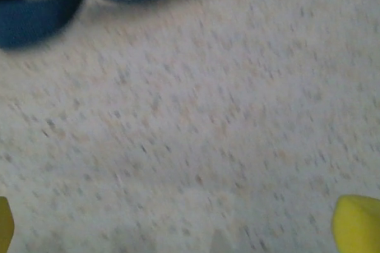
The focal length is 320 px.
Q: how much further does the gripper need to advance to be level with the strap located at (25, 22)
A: 9.7 centimetres.
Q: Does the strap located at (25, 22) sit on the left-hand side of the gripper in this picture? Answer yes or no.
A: Yes.
